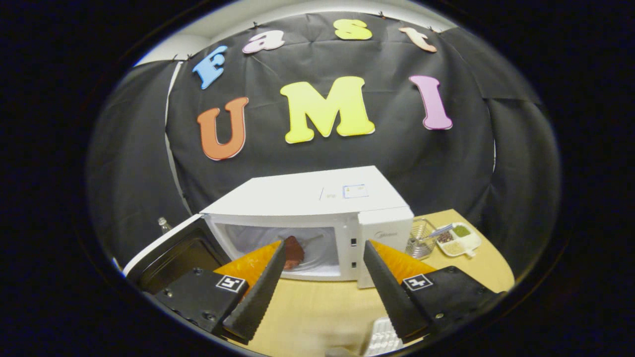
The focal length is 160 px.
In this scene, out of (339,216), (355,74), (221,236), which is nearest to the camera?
(339,216)

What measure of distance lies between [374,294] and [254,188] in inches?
17.29

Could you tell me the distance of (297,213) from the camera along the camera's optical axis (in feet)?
0.80

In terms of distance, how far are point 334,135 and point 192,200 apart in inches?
37.58

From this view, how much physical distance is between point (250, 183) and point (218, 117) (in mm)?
500

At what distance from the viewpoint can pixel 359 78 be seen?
536mm

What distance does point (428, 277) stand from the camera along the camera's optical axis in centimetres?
6.1

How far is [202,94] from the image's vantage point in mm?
592

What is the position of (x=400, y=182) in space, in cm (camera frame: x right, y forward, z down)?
(34.8, 62.4, 0.1)

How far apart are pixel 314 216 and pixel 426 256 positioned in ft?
1.18

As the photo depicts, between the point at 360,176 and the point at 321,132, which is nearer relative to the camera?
the point at 360,176

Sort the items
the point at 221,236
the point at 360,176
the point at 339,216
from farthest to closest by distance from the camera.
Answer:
1. the point at 360,176
2. the point at 221,236
3. the point at 339,216

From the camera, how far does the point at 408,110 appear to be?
532mm

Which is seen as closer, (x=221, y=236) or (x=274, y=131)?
(x=221, y=236)

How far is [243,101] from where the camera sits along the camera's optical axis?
0.59m

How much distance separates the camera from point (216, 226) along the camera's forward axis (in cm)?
28.9

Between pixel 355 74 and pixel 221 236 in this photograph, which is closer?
pixel 221 236

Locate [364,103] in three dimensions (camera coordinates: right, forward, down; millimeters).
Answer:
(186, 564, -365)

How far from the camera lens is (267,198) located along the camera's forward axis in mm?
328

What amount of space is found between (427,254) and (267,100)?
0.86m

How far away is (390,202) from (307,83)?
2.081ft

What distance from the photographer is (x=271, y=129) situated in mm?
620

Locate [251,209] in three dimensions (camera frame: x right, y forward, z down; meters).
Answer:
(-0.128, 0.280, 0.059)
